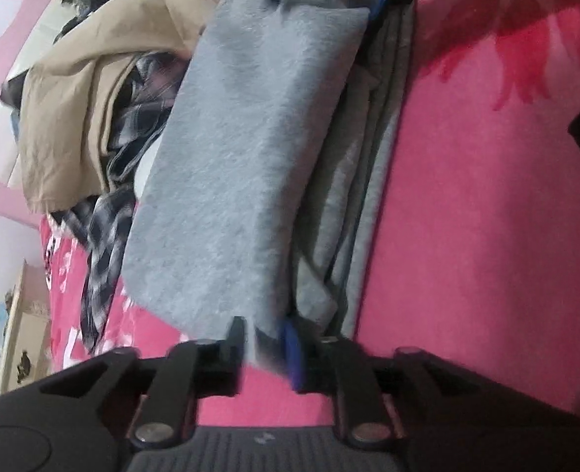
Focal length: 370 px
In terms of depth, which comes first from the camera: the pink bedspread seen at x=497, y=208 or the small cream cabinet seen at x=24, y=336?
The pink bedspread
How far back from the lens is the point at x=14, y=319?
Roughly 94.6 cm
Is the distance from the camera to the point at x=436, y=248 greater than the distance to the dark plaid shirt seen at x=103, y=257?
No
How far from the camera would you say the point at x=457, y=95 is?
Roughly 16.3 cm
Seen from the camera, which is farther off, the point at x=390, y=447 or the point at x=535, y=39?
The point at x=535, y=39
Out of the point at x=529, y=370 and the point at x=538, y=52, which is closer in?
The point at x=529, y=370
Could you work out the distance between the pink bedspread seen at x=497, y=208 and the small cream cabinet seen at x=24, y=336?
Roughly 133.9 cm
